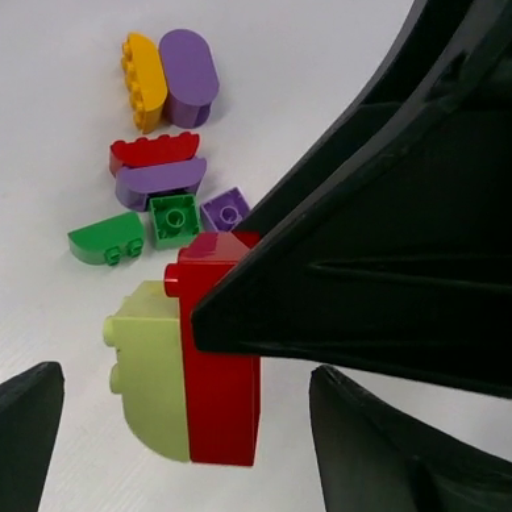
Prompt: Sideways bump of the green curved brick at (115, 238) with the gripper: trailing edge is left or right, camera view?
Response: right

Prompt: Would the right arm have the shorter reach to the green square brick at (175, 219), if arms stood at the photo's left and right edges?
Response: no

